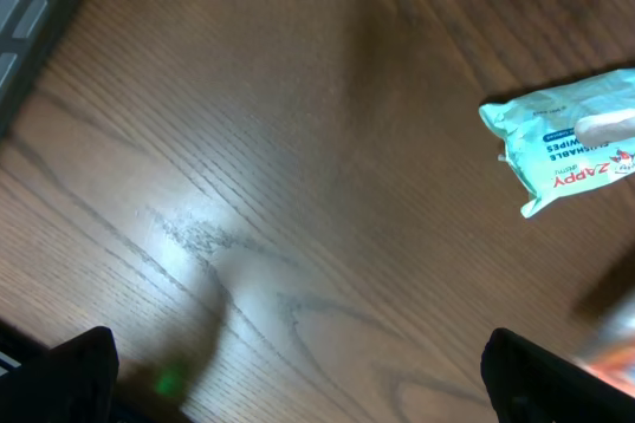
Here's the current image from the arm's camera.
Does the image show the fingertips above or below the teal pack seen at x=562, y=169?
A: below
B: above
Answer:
A
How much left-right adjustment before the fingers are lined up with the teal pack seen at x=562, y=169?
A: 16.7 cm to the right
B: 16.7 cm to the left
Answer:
A
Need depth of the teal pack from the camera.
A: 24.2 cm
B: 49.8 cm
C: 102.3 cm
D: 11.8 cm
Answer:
A
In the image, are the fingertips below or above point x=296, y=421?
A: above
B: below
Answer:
A
